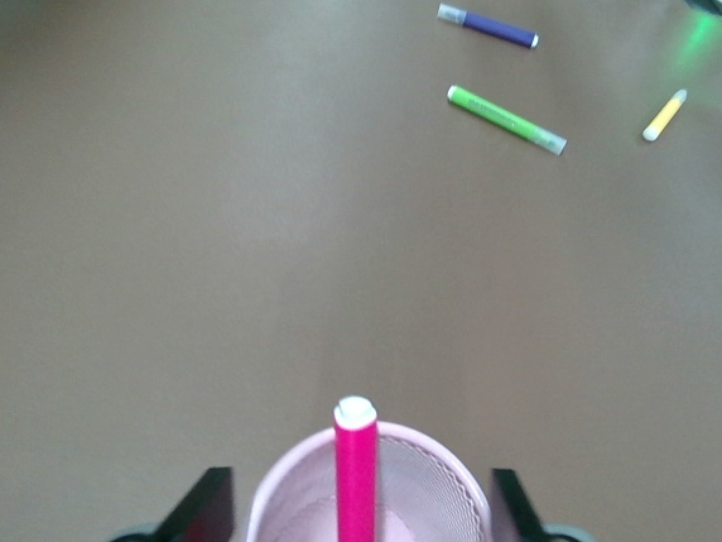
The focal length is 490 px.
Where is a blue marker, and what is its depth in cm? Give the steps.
Pixel: (449, 14)
Edge pixels: (438, 10), (537, 41)
Size in pixels = √((537 - 438)² + (41 - 10)²) = 104 px
Real size ≈ 13.1 cm
Distance from the camera = focal length · real size / size in pixels = 490 · 13.1 / 104 = 61.7 cm
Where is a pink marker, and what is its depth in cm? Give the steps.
Pixel: (355, 413)
Edge pixels: (337, 496), (375, 496)
Size in pixels = 375 - 337 = 38 px
Real size ≈ 1.5 cm
Distance from the camera = focal length · real size / size in pixels = 490 · 1.5 / 38 = 19.3 cm
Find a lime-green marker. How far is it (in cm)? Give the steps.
Pixel: (458, 96)
Edge pixels: (448, 90), (563, 148)
Size in pixels = √((563 - 448)² + (148 - 90)²) = 129 px
Real size ≈ 13.1 cm
Distance from the camera = focal length · real size / size in pixels = 490 · 13.1 / 129 = 49.8 cm
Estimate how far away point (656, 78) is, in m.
0.64
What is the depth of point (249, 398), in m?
0.29
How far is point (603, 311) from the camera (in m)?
0.38
